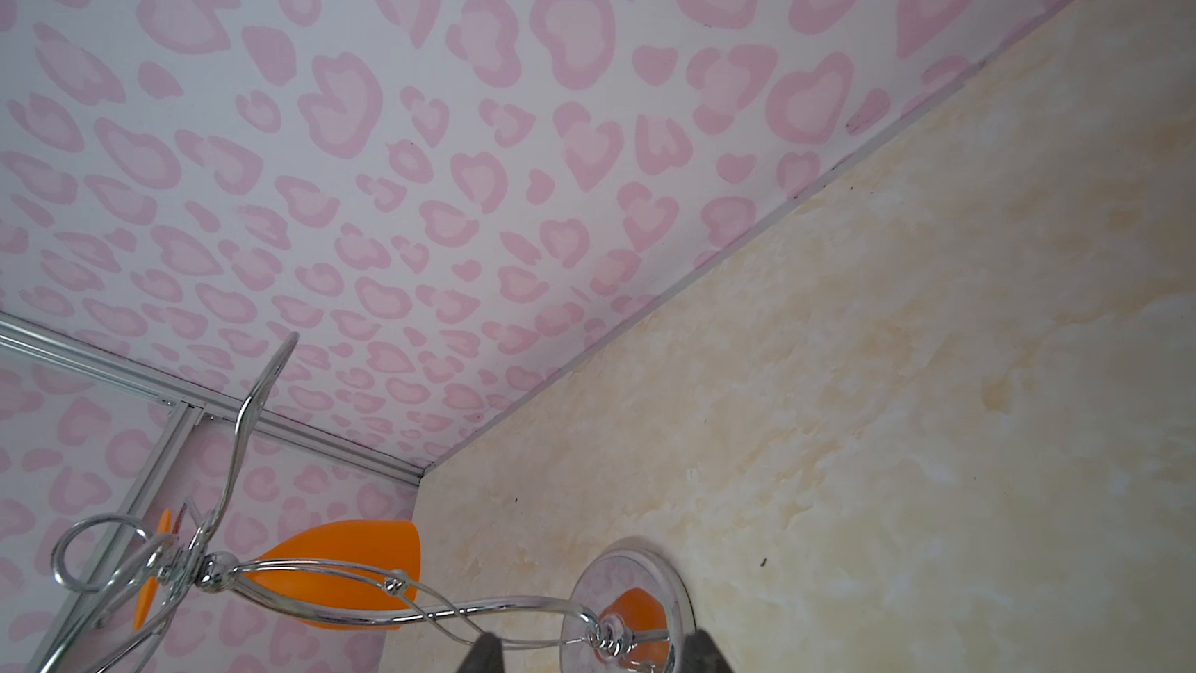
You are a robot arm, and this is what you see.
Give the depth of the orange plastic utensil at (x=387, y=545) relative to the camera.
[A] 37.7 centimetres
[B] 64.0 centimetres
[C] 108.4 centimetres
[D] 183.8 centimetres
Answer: [A]
